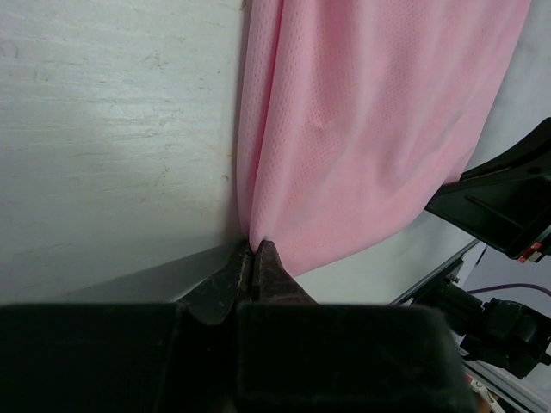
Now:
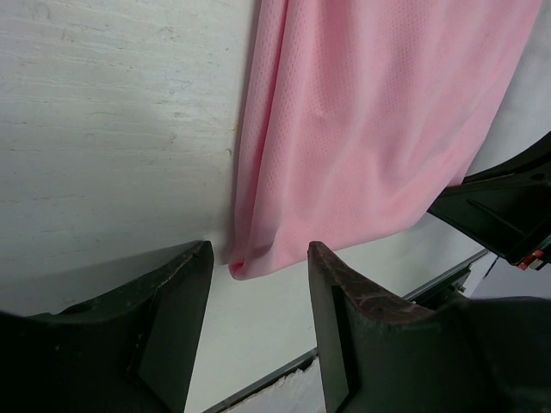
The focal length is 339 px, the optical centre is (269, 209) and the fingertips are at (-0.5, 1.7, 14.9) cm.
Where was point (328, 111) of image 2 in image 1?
[328, 121]
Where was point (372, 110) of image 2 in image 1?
[371, 115]
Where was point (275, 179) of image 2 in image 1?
[269, 197]
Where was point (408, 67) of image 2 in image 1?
[408, 68]
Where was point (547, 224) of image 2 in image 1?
[545, 216]
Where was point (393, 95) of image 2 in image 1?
[392, 98]
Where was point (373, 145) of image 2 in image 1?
[371, 151]
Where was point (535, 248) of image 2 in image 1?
[533, 241]
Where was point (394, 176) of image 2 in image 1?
[392, 179]
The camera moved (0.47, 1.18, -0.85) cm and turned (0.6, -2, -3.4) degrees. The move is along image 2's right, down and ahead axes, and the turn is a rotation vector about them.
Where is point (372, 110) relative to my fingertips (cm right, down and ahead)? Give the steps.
In image 1: (371, 115)
Lens distortion: small
Without the rotation = (371, 115) rotated by (-0.6, 2, 3.4) degrees = (389, 124)
Parallax in x = 389 − 372 = 17 px
Pixels from centre = 389 − 269 = 120 px
Depth = (focal length × move right − pixels from centre × move ahead) / parallax = (339 × 0.47 − 120 × (-0.85)) / 17 = (159.33 − (-102)) / 17 = 261.33 / 17 = 15.4 cm
Right of the camera = (x − centre x) × depth / focal length = (372 − 269) × 15.4 / 339 = 4.7 cm
Down from the camera = (y − centre y) × depth / focal length = (110 − 209) × 15.4 / 339 = -4.5 cm
Offset = (right, down, depth) − fingertips = (4.7, -4.5, 15.4) − (-0.5, 1.7, 14.9) = (5.2, -6.2, 0.5) cm
Between the fingers? no
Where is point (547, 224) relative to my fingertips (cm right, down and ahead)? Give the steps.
In image 1: (545, 216)
Lens distortion: small
Without the rotation = (545, 216) rotated by (-0.6, 2, 3.4) degrees = (564, 237)
Parallax in x = 564 − 547 = 17 px
Pixels from centre = 564 − 269 = 295 px
Depth = (focal length × move right − pixels from centre × move ahead) / parallax = (339 × 0.47 − 295 × (-0.85)) / 17 = (159.33 − (-250.75)) / 17 = 410.08 / 17 = 24.1 cm
Right of the camera ≈ 20.1 cm
Down from the camera ≈ 1.0 cm
Offset = (right, down, depth) − fingertips = (20.1, 1.0, 24.1) − (-0.5, 1.7, 14.9) = (20.6, -0.7, 9.2) cm
Between the fingers? no
